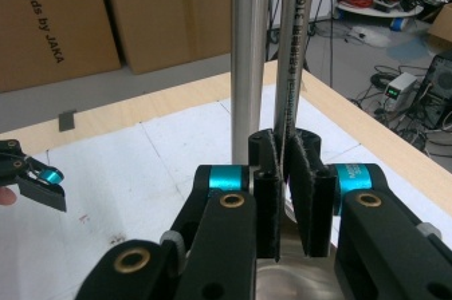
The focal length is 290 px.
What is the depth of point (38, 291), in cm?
25.7
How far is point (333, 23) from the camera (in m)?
2.583
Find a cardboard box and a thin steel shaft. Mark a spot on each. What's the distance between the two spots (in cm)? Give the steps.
Cardboard box: at (42, 40), depth ≈ 149.0 cm
Thin steel shaft: at (252, 40), depth ≈ 16.1 cm
Difference in the image plane ≈ 117.9 cm
Depth difference = 149.0 - 16.1 = 132.9 cm
Straight-line distance = √(difference in the image plane² + depth difference²) = √(117.9² + 132.9²) = 177.7 cm
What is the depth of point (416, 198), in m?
0.349
